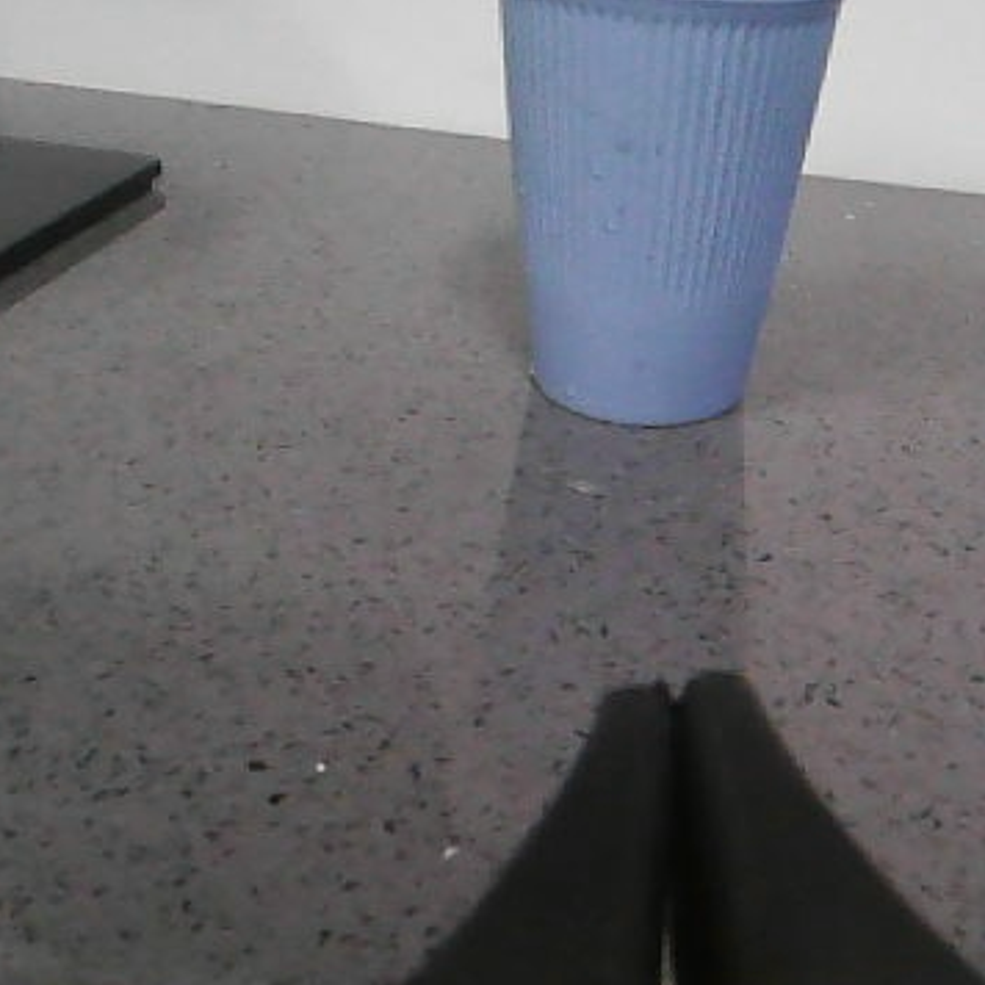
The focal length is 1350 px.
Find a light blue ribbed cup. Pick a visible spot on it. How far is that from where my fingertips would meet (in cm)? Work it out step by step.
Where the fingertips would meet: at (696, 779), depth ≈ 11.7 cm
Light blue ribbed cup: at (662, 53), depth ≈ 28.2 cm
Forward = object depth - fingertip depth = 28.2 - 11.7 = 16.5 cm
Right of the fingertips ≈ -0.6 cm
Down from the fingertips ≈ -10.6 cm
Total distance = sqrt(forward^2 + right^2 + down^2) = sqrt(16.5^2 + (-0.6)^2 + (-10.6)^2) = 19.6 cm
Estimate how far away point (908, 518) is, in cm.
30.9
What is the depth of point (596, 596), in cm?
26.9
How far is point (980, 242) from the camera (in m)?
0.491
